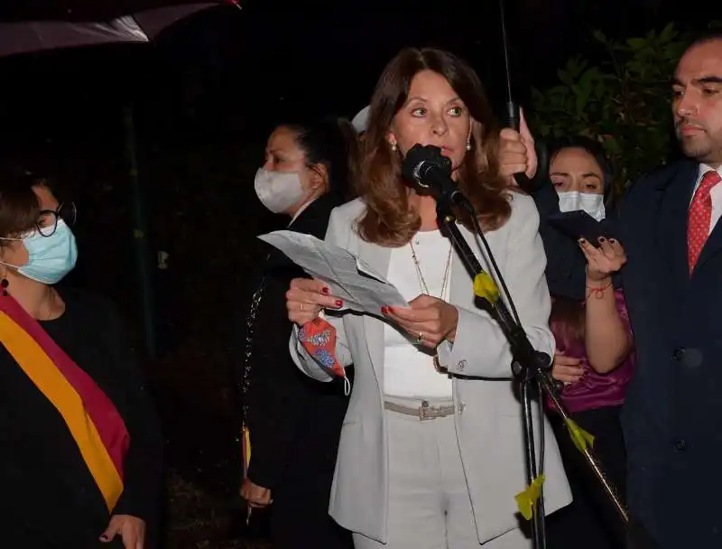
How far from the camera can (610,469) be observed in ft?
13.0

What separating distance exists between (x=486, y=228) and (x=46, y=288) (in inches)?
59.8

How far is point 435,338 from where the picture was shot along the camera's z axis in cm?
280

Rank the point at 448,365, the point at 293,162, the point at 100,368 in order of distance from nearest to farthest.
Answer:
the point at 448,365 → the point at 100,368 → the point at 293,162

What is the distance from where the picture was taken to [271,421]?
3820 millimetres

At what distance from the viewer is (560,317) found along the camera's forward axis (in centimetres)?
396

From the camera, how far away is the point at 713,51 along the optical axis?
3111 mm

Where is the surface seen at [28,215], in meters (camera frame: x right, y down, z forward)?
(-1.10, -0.20, 3.44)

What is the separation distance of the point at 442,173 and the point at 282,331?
1390 mm

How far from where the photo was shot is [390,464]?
3004 mm

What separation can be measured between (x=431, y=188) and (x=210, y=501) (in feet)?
15.5

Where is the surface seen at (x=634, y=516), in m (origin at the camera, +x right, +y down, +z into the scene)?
(0.83, 0.73, 3.14)

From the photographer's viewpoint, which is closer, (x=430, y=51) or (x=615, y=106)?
(x=430, y=51)

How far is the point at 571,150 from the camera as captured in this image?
4551 millimetres

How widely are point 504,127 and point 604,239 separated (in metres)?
0.49

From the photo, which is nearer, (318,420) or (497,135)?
(497,135)

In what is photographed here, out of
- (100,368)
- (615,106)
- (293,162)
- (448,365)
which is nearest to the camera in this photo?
(448,365)

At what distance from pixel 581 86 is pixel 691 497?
311 centimetres

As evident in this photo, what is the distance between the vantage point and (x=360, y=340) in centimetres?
308

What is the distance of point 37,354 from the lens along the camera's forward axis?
3287 mm

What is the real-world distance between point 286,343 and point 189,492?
3.52 m

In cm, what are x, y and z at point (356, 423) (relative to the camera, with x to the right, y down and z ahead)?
(-1, 44, 308)

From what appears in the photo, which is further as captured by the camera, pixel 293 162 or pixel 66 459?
pixel 293 162
